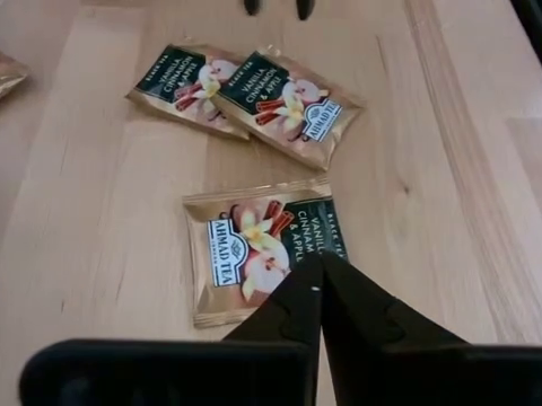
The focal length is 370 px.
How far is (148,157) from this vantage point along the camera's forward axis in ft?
0.669

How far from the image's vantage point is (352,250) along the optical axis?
0.611ft

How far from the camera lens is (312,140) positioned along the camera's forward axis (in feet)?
0.691

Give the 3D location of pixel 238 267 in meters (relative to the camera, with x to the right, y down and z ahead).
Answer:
(-0.016, 0.032, 0.178)

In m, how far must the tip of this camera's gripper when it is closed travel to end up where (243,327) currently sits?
0.049

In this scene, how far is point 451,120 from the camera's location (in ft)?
0.748

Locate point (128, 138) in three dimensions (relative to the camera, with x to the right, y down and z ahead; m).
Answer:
(-0.081, -0.037, 0.209)

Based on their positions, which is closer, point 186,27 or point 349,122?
point 349,122

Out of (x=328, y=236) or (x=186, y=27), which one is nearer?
(x=328, y=236)

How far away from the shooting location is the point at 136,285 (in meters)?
0.173

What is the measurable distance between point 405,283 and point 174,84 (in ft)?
0.577

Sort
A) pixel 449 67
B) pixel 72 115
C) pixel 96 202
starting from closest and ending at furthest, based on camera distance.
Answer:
pixel 96 202
pixel 72 115
pixel 449 67

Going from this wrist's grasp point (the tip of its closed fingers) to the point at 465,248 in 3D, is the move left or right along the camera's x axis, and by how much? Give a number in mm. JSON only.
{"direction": "right", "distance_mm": 90}

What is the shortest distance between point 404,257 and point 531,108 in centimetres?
14.6

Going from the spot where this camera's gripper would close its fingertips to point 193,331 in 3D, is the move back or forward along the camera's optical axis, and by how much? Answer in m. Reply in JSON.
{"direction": "forward", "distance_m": 0.056}

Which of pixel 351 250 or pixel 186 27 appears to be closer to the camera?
pixel 351 250

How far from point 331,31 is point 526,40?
0.489 ft

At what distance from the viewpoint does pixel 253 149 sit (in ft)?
0.690

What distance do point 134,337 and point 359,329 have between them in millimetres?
129

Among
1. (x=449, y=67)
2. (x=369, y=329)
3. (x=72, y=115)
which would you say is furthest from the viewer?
(x=449, y=67)

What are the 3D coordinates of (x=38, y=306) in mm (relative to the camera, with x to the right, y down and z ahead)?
(-105, 47, 167)

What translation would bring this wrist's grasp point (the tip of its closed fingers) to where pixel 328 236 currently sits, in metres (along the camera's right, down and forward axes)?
(0.016, -0.003, 0.079)

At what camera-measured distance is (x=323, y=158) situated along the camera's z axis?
20.9cm

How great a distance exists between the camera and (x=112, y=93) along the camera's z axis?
0.222m

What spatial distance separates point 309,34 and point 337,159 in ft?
0.342

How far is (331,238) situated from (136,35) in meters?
0.186

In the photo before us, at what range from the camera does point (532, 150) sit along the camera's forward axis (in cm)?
22.0
